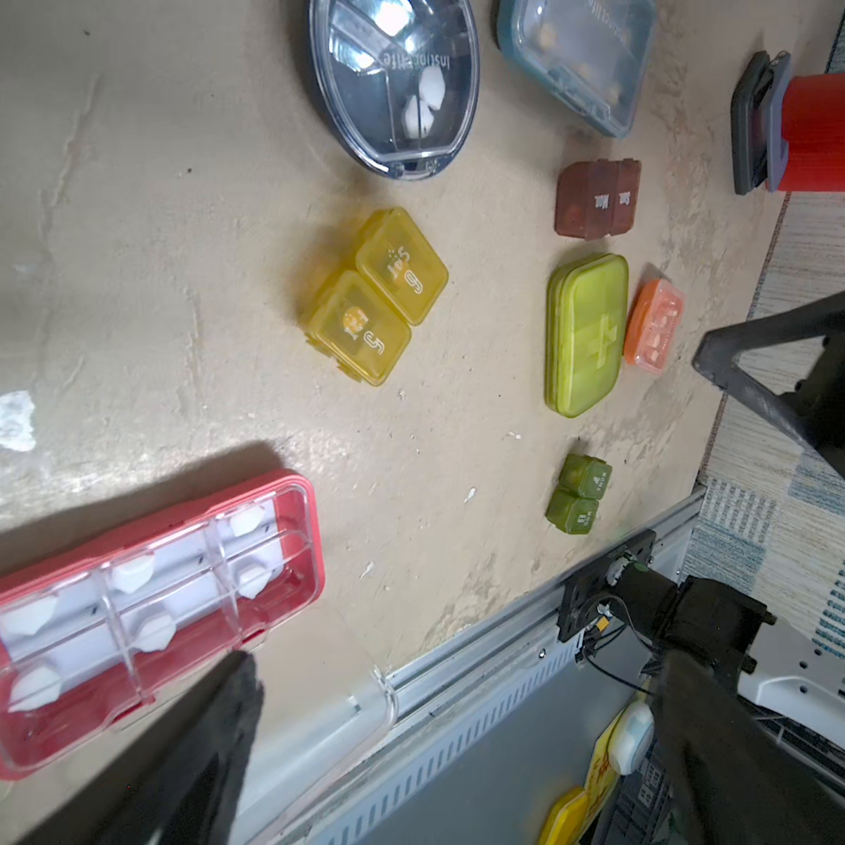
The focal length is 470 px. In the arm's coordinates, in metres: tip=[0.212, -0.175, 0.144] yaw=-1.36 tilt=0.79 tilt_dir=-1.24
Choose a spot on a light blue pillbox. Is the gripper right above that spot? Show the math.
Light blue pillbox: pixel (578, 58)
Spot straight below the gripper: (226, 459)
Error right in the picture ≈ 0.178 m
Error up in the picture ≈ 0.143 m
Picture right, in the arm's axes = (cos(yaw), sin(yaw)) = (cos(-1.36), sin(-1.36)) = (0.209, -0.978)
Picture up, in the arm's axes = (-sin(yaw), cos(yaw)) = (0.978, 0.209)
Move = error right × picture right + error up × picture up = 0.178 × (0.209, -0.978) + 0.143 × (0.978, 0.209) = (0.177, -0.144) m
Goal = tip + move = (0.212, -0.175) + (0.177, -0.144) = (0.389, -0.319) m
Length of the move = √(0.177² + (-0.144)²) = 0.228 m
Lined up (within 0.02 m)? 0.228 ≥ 0.02, so no
